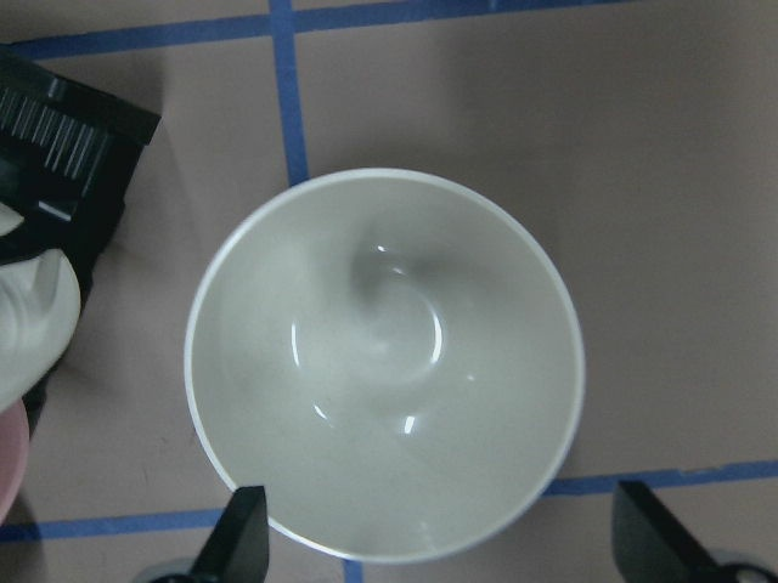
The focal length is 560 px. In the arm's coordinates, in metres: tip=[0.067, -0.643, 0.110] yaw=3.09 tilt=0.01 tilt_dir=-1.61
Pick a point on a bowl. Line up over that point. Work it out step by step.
Bowl: at (384, 346)
Where the gripper would land: (419, 384)
Offset right in the image ≈ -0.017 m
Offset up in the image ≈ 0.019 m
Image right, in the arm's axes = (cos(yaw), sin(yaw)) = (cos(3.09), sin(3.09)) = (-0.999, 0.052)
Image up, in the arm's axes = (-sin(yaw), cos(yaw)) = (-0.052, -0.999)
Move = offset right × image right + offset up × image up = -0.017 × (-0.999, 0.052) + 0.019 × (-0.052, -0.999) = (0.016, -0.020) m
Goal = tip + move = (0.067, -0.643) + (0.016, -0.020) = (0.083, -0.663) m
Distance to move = √(0.016² + (-0.020)²) = 0.026 m
Lined up before the move (within 0.02 m)? 0.026 ≥ 0.02, so no
